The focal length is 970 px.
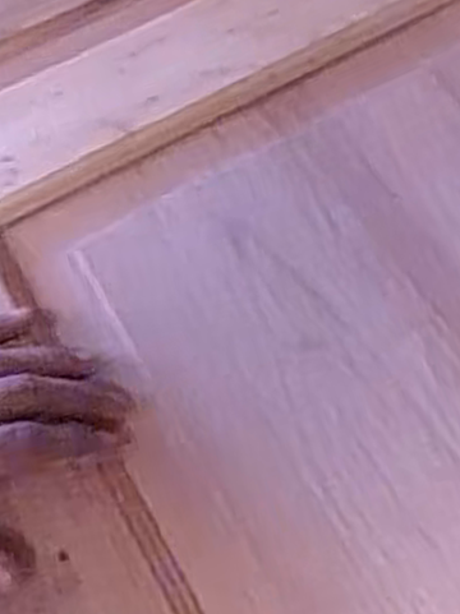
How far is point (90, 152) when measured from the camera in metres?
0.484

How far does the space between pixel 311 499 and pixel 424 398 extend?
0.068 meters

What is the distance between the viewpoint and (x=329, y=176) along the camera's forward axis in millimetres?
488

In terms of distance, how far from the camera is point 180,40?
0.511 m

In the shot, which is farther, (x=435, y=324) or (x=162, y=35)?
(x=162, y=35)

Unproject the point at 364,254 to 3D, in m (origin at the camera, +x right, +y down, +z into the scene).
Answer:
(0.064, -0.026, 0.474)

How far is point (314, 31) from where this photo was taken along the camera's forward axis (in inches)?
20.36

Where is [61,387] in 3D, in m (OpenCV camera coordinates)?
(-0.072, 0.034, 0.420)

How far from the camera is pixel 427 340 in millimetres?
457

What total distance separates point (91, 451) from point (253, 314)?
10.3 centimetres

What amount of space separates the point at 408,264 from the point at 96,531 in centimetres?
19.0

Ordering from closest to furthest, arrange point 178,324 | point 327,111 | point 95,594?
point 95,594, point 178,324, point 327,111

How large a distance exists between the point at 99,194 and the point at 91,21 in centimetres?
11.1

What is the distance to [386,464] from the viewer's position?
1.428 ft

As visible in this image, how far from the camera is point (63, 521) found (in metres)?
0.400

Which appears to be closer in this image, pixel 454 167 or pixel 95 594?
pixel 95 594

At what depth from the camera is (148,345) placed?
45.4 cm

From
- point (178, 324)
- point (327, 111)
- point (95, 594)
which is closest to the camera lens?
point (95, 594)

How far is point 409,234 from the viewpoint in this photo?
47.7cm

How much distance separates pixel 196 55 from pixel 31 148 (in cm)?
10.2

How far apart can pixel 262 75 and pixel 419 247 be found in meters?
0.122

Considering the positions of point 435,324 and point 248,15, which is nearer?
point 435,324

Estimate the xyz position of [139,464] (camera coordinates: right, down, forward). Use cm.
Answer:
(-3.9, 6.7, 42.9)
